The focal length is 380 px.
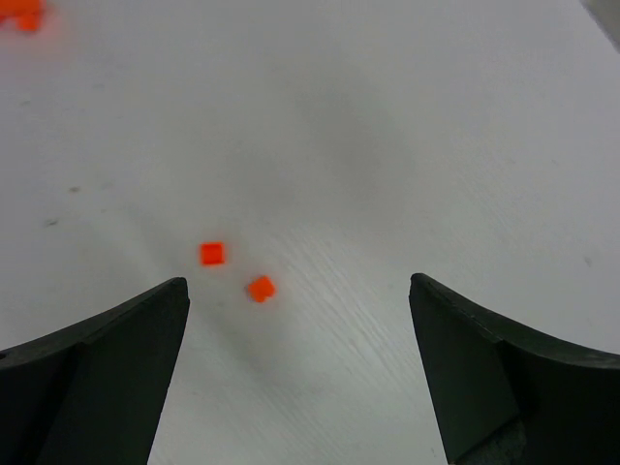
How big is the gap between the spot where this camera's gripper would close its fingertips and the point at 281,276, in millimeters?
138

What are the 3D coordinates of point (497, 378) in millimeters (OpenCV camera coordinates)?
(39, 30, 79)

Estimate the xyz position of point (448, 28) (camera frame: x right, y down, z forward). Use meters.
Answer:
(0.124, -0.188, 0.345)

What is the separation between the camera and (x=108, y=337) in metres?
0.091

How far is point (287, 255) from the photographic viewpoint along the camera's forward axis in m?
0.288

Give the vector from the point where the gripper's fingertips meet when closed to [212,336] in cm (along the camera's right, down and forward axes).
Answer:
(-6.5, 5.2, 12.1)

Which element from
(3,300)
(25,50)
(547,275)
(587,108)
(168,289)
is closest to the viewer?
(168,289)

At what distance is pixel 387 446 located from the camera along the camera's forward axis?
0.285m

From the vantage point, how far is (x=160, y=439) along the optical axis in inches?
10.04

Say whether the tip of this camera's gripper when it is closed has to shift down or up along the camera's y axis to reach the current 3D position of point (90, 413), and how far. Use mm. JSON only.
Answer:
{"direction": "down", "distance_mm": 20}

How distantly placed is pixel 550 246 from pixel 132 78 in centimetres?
37.2

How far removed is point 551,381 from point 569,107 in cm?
39.2

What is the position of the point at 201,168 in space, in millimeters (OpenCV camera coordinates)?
(-82, -50, 284)

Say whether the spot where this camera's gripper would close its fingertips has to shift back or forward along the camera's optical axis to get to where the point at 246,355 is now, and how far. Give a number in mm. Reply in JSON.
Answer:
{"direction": "forward", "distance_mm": 124}

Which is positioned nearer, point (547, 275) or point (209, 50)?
point (209, 50)

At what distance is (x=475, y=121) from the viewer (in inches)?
13.27

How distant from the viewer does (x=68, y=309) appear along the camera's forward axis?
0.255m

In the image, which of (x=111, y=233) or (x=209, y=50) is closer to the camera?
(x=111, y=233)

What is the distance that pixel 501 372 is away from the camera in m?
0.078

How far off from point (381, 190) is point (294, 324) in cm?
12.6

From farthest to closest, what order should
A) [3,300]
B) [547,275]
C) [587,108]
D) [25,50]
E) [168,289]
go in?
[587,108]
[547,275]
[25,50]
[3,300]
[168,289]

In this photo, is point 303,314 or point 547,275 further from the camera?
point 547,275

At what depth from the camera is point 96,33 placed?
282 millimetres

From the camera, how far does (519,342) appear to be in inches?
3.16

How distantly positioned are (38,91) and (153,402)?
0.857 ft

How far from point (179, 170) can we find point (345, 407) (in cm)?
21.3

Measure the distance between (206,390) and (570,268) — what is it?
1.053ft
